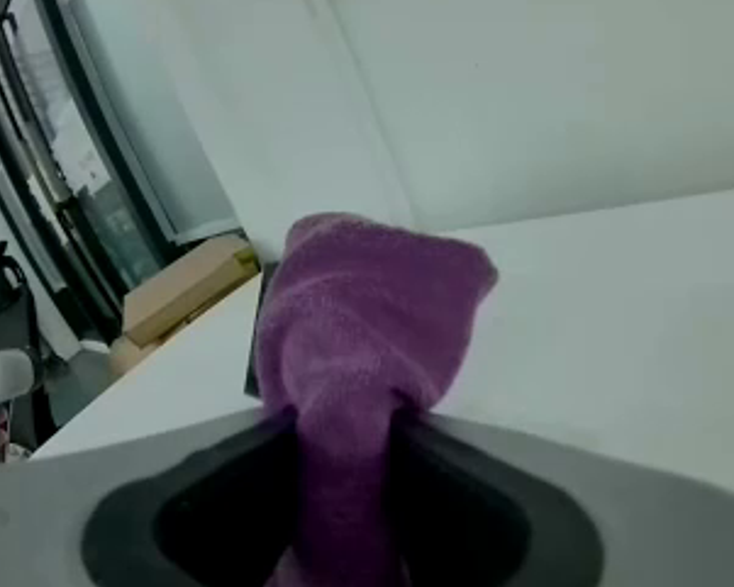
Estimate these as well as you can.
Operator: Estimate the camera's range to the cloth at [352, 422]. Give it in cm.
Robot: Roughly 9.3 cm.
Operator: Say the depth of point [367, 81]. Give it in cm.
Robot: Roughly 49.9 cm.
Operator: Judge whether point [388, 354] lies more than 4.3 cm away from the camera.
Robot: Yep.
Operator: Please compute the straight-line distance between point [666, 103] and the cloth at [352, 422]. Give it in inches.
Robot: Roughly 20.8 in.
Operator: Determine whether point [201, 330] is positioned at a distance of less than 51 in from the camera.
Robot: Yep.
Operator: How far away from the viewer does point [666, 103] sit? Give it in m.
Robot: Roughly 0.353 m.
